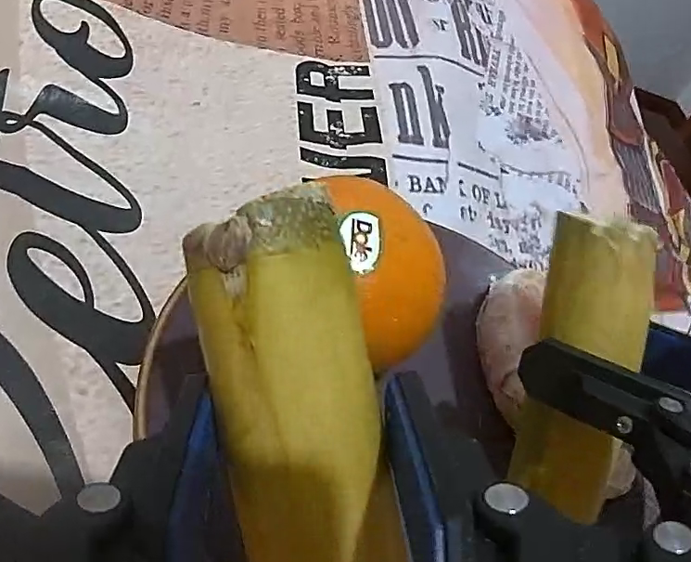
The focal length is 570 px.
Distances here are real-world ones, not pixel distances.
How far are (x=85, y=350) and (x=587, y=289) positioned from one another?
0.510 ft

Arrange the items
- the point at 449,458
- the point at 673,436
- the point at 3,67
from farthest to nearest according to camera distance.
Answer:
1. the point at 3,67
2. the point at 673,436
3. the point at 449,458

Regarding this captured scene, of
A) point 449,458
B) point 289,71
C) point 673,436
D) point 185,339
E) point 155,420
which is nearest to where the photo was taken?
point 449,458

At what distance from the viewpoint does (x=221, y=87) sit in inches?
10.38

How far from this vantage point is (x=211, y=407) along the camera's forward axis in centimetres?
10.9

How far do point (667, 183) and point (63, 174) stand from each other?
1.314 feet

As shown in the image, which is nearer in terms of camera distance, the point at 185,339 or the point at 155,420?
the point at 155,420

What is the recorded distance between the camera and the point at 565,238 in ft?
0.530

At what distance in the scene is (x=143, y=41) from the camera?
25.1 cm

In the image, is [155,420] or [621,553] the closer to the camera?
[621,553]

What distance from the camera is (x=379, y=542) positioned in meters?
0.103

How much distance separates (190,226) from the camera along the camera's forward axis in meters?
0.221

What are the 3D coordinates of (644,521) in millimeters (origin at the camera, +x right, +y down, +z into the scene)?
(120, 97, 191)

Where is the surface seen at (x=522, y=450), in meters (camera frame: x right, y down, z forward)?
(0.057, 0.054, 0.170)

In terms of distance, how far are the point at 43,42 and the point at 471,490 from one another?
25.5cm

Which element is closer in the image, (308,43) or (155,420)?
(155,420)

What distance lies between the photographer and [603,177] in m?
0.322

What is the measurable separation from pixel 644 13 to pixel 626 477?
1800 mm

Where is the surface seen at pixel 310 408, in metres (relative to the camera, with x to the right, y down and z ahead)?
(-0.006, 0.023, 0.101)

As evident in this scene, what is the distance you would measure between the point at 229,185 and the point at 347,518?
0.558ft

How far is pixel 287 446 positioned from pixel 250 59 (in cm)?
23.3

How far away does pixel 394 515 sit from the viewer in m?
0.107

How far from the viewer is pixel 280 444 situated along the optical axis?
0.101 m
